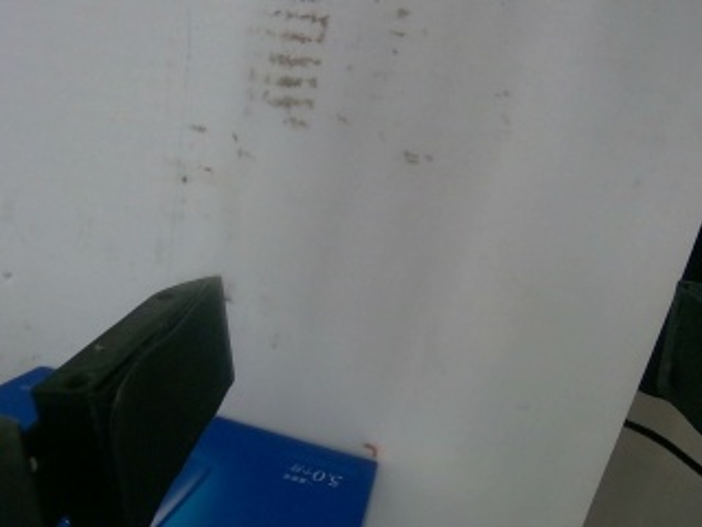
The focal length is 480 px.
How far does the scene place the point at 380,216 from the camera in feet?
0.91

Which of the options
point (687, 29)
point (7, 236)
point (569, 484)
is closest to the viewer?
point (687, 29)

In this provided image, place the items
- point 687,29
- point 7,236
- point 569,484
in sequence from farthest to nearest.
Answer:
point 7,236, point 569,484, point 687,29

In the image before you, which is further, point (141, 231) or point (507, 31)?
point (141, 231)

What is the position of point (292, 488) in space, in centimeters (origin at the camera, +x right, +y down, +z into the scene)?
(-3.3, 12.9, 27.7)

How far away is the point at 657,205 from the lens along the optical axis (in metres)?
0.24

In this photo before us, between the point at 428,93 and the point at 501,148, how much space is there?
5.0 cm

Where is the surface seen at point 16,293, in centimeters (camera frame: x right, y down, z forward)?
(-22.5, 2.0, 34.3)

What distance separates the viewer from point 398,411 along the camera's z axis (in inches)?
11.95

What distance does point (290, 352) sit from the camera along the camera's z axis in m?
0.31

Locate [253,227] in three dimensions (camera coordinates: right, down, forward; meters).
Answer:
(-0.058, -0.022, 0.295)

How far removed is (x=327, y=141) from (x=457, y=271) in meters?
0.10

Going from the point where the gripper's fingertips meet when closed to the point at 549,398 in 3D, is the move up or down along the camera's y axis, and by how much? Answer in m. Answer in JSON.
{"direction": "down", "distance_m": 0.075}

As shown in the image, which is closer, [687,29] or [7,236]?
[687,29]

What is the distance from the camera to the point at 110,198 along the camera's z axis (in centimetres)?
31.1

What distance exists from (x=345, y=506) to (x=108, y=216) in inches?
9.00

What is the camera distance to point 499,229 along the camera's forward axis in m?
0.26

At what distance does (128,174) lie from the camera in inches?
12.01

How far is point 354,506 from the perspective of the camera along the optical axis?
0.892 ft

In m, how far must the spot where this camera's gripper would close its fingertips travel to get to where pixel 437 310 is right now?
0.17

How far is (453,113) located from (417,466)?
223mm

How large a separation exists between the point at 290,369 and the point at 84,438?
25.4 centimetres

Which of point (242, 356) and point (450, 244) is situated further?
point (242, 356)

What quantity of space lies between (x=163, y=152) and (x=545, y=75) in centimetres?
22.3

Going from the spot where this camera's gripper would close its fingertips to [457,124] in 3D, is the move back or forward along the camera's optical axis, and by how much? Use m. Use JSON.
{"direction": "forward", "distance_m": 0.145}

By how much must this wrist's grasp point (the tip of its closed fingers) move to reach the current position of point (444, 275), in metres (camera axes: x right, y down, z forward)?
(0.035, 0.000, 0.165)

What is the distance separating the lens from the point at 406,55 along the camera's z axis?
10.03 inches
